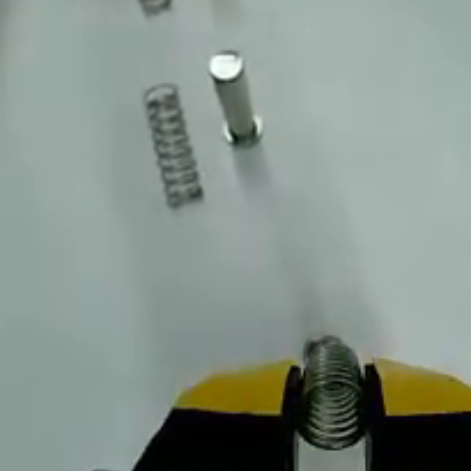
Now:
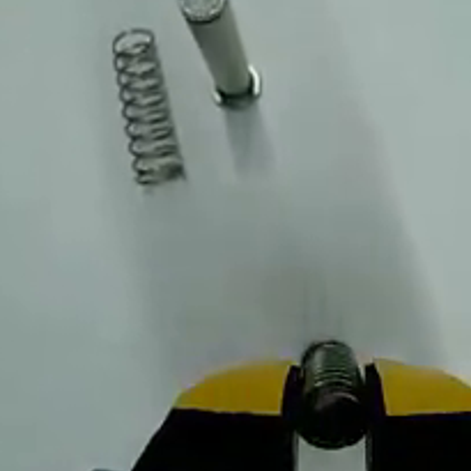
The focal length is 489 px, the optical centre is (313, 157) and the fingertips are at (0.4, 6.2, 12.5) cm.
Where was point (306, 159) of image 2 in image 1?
[305, 190]
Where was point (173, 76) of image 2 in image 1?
[192, 121]
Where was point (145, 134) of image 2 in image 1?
[174, 165]
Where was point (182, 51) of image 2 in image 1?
[202, 102]
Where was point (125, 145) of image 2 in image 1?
[157, 175]
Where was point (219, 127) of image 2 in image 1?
[229, 161]
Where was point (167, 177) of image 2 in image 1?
[190, 199]
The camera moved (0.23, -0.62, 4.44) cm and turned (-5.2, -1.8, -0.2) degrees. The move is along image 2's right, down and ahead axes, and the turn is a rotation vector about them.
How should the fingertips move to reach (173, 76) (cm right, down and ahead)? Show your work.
In image 1: (192, 121)
Lens distortion: small
Without the rotation = (192, 121) rotated by (5.2, 1.8, 0.2) degrees = (207, 76)
Disparity in x = 207 - 173 = 34 px
Pixels from centre = 207 - 313 = -106 px
Depth = (focal length * move right - pixels from centre * move ahead) / disparity = (489 * 0.23 - (-106) * 4.44) / 34 = (112.47 - (-470.64)) / 34 = 583.11 / 34 = 17.2 cm
Right of the camera ~ -5.1 cm
Down from the camera ~ -2.9 cm
From the fingertips = (right, down, depth) - fingertips = (-5.1, -2.9, 17.2) - (0.4, 6.2, 12.5) = (-5.5, -9.1, 4.7) cm
If I closed now, would that point be between the fingertips? no
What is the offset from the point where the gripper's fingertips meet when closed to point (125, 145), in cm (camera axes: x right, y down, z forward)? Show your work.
In image 1: (157, 175)
Lens distortion: noticeable, but triangulation still works here
Without the rotation = (157, 175) rotated by (5.2, 1.8, 0.2) degrees = (174, 130)
Disparity in x = 174 - 125 = 49 px
Pixels from centre = 174 - 313 = -139 px
Depth = (focal length * move right - pixels from centre * move ahead) / disparity = (489 * 0.23 - (-139) * 4.44) / 49 = (112.47 - (-617.16)) / 49 = 729.63 / 49 = 14.9 cm
Right of the camera ~ -6.1 cm
Down from the camera ~ -0.4 cm
From the fingertips = (right, down, depth) - fingertips = (-6.1, -0.4, 14.9) - (0.4, 6.2, 12.5) = (-6.5, -6.6, 2.4) cm
If I closed now, would that point be between the fingertips? no
